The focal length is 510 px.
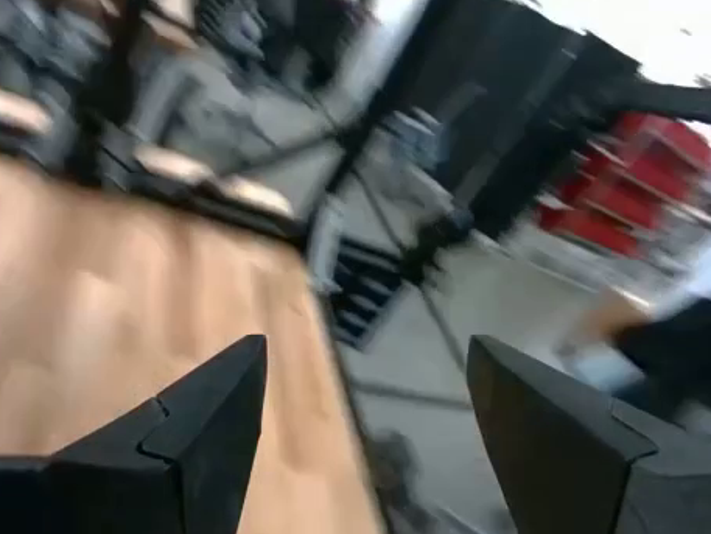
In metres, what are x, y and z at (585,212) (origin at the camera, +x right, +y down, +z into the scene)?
(1.960, -0.465, 4.405)

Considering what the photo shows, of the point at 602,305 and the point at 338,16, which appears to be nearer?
the point at 338,16

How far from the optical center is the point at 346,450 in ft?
1.833

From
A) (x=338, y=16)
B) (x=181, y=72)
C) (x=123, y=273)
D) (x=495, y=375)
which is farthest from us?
(x=338, y=16)

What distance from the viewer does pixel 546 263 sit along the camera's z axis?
463.5cm

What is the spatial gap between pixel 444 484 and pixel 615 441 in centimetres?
196.8

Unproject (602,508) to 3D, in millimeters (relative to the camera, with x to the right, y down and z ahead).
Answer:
(32, 31, 66)

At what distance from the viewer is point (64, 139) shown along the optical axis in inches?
26.27

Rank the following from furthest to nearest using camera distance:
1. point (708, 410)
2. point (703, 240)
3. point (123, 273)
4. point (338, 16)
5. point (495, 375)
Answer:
point (703, 240)
point (338, 16)
point (708, 410)
point (123, 273)
point (495, 375)

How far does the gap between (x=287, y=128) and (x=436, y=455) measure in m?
2.572

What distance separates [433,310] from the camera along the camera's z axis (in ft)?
9.629

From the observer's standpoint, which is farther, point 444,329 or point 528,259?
point 528,259

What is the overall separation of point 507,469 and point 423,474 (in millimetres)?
1913

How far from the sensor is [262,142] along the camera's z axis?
3.440 metres

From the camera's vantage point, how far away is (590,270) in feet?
14.855

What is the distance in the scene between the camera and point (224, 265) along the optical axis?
2.346ft

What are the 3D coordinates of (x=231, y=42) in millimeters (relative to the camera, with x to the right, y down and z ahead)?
(-590, -1058, 2348)

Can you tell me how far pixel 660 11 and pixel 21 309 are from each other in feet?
16.053

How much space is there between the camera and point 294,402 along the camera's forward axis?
0.577m

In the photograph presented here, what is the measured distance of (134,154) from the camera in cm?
74.1

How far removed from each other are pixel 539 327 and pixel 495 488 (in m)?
1.780

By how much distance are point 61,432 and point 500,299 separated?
343.2 centimetres

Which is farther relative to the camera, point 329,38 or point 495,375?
point 329,38
